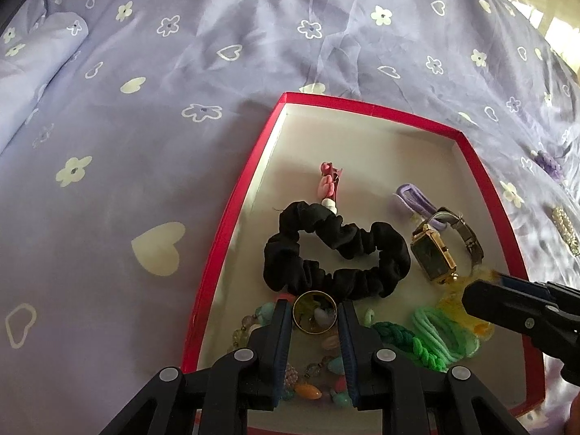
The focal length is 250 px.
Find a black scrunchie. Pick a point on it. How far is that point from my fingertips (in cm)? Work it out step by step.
Where the fingertips would meet: pixel (313, 310), depth ≈ 13.1 cm
Black scrunchie: pixel (285, 267), depth ≈ 13.1 cm
Ahead = object depth - fingertip depth = 13.1 - 13.1 = 0.0 cm
Right of the fingertips ≈ -1.4 cm
Down from the fingertips ≈ -2.3 cm
Straight-line distance = √(ahead² + right² + down²) = √(0.0² + (-1.4)² + (-2.3)²) = 2.7 cm
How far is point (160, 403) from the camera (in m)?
0.05
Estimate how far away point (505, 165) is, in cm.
26.9
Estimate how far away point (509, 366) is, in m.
0.12
